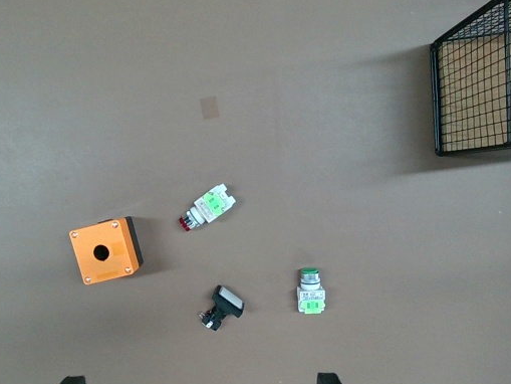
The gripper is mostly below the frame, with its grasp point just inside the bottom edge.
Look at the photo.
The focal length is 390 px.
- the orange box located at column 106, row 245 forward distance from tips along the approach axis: 36 cm.
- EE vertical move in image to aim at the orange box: Up.
